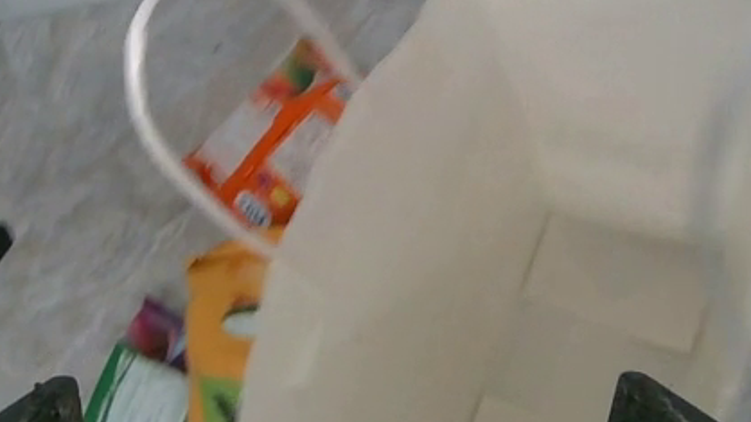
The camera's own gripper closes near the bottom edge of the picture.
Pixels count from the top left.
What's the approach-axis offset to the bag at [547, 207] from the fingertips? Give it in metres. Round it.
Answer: The bag at [547, 207]: 0.35 metres.
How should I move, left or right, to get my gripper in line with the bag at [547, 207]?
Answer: The bag at [547, 207]? right.
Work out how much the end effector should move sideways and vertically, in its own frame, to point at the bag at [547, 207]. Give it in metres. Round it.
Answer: The gripper should go 0.14 metres right and 0.17 metres down.
